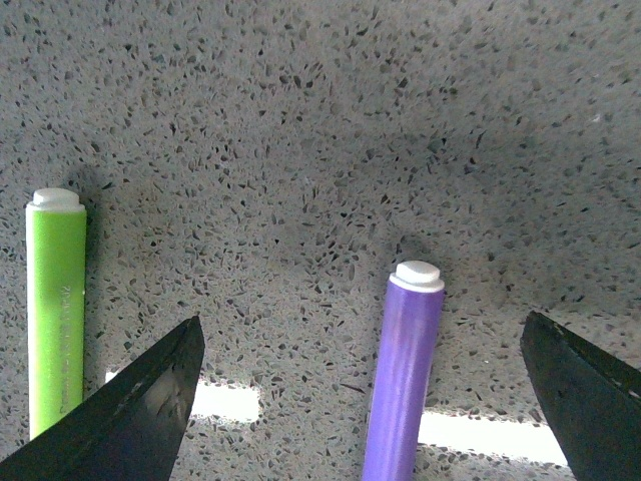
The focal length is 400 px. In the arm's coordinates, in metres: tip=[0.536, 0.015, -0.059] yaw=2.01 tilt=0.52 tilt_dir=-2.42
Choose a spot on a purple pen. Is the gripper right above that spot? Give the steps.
Purple pen: pixel (404, 382)
Where the gripper would land: (359, 315)
Offset right in the image ≈ 0.013 m
Offset up in the image ≈ -0.016 m
Image right, in the arm's axes = (cos(yaw), sin(yaw)) = (cos(2.01), sin(2.01)) = (-0.425, 0.905)
Image up, in the arm's axes = (-sin(yaw), cos(yaw)) = (-0.905, -0.425)
Move = offset right * image right + offset up * image up = 0.013 * (-0.425, 0.905) + (-0.016) * (-0.905, -0.425) = (0.009, 0.019) m
Goal = tip + move = (0.536, 0.015) + (0.009, 0.019) = (0.545, 0.034) m
Distance to move = sqrt(0.009^2 + 0.019^2) = 0.021 m
Lined up (within 0.02 m)? 0.021 >= 0.02, so no
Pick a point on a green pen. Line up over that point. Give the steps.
Green pen: pixel (55, 321)
Where the gripper would land: (359, 315)
Offset right in the image ≈ -0.096 m
Offset up in the image ≈ -0.005 m
Image right, in the arm's axes = (cos(yaw), sin(yaw)) = (cos(2.01), sin(2.01)) = (-0.425, 0.905)
Image up, in the arm's axes = (-sin(yaw), cos(yaw)) = (-0.905, -0.425)
Move = offset right * image right + offset up * image up = -0.096 * (-0.425, 0.905) + (-0.005) * (-0.905, -0.425) = (0.045, -0.085) m
Goal = tip + move = (0.536, 0.015) + (0.045, -0.085) = (0.581, -0.070) m
Distance to move = sqrt(0.045^2 + (-0.085)^2) = 0.096 m
Lined up to begin with (within 0.02 m)? 0.096 >= 0.02, so no
